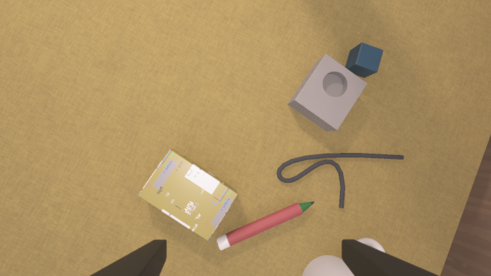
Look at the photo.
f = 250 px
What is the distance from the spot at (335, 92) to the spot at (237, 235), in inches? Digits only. 9.4
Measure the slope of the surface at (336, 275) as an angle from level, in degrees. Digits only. 88
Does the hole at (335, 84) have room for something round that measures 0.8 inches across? yes
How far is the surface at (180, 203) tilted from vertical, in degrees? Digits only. 90
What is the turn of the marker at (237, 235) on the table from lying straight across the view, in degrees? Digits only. 22
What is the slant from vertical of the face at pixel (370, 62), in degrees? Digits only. 90
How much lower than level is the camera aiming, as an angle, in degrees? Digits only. 83
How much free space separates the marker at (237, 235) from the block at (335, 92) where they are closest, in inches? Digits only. 4.0
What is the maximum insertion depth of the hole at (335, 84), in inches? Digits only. 0.5
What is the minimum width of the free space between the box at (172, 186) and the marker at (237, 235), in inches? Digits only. 0.5
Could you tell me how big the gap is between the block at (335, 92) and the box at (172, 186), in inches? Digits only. 5.7
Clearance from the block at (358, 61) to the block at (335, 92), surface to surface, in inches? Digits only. 0.5
